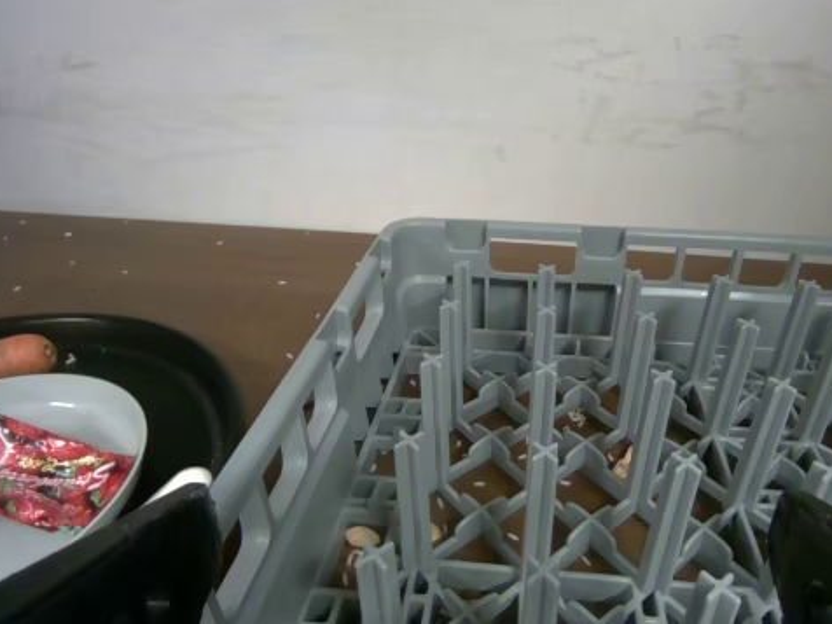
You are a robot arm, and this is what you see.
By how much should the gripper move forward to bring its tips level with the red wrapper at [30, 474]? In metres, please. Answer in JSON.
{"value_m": 0.160}

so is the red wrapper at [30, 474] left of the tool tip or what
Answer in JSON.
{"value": true}

